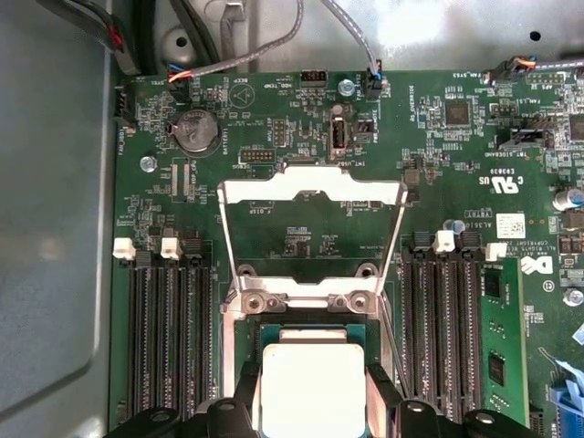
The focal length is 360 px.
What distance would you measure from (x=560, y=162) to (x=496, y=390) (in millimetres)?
107

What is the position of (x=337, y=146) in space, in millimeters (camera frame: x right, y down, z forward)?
(20, -34, 159)

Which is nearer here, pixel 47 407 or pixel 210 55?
pixel 47 407

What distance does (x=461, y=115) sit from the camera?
0.168 metres

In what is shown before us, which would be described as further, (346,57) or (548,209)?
(346,57)

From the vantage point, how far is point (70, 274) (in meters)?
0.142

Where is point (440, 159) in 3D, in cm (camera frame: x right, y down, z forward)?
(6.9, -3.0, 16.8)

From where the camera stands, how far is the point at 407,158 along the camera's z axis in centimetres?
16.8

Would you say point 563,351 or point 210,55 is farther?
point 210,55

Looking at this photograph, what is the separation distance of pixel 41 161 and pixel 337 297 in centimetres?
12.6

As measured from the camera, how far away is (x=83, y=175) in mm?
152

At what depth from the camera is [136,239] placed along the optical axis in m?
0.169

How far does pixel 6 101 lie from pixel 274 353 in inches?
5.05

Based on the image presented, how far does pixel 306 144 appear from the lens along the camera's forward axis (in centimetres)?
17.0

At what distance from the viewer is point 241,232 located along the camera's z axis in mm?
168

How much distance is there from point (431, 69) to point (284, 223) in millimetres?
102

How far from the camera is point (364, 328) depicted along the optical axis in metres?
0.154

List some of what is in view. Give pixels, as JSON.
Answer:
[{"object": "cpu cover", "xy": [274, 188]}]
